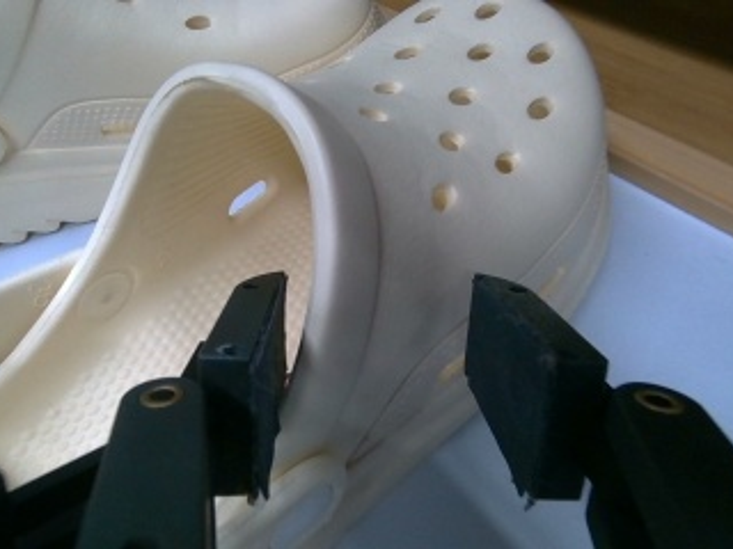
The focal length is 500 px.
(1) How far into the scene is pixel 667,223, counting from the camera? Answer in centimeters. A rough figure will do.
Solution: 19 centimeters.
(2) How far into the scene is pixel 163,234, counting from the camera? Answer in centimeters. A rough figure will do.
Solution: 13 centimeters.
(3) How far into the scene is pixel 601,186, counting from the camera? Answer in centimeters. A rough figure will do.
Solution: 15 centimeters.
(4) How far into the scene is pixel 562,275, counting from the camera? Answer in centimeters. A rough figure will do.
Solution: 14 centimeters.
(5) How far into the scene is pixel 134,460, counting from the camera? Answer in centimeters. A rough figure will do.
Solution: 5 centimeters.
(6) How far into the scene is pixel 434,298, counting from the camera? Answer in centimeters. A rough figure will do.
Solution: 10 centimeters.
(7) Roughly how far is pixel 601,186 from pixel 562,275 in the actual scene? Answer in centimeters. A rough figure will do.
Solution: 3 centimeters.
(8) What's the distance to pixel 562,488 from the camera position? Answer in centimeters. A rough figure will do.
Solution: 8 centimeters.
